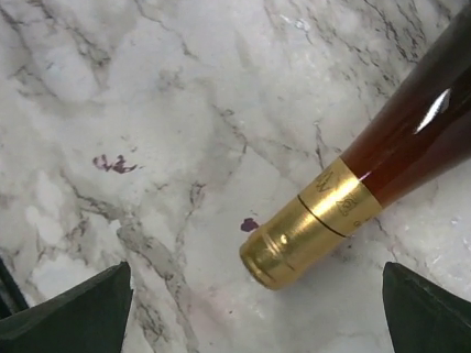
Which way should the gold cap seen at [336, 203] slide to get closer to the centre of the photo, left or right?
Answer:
Left.
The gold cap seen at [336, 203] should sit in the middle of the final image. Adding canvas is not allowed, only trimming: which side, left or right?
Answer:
Left.
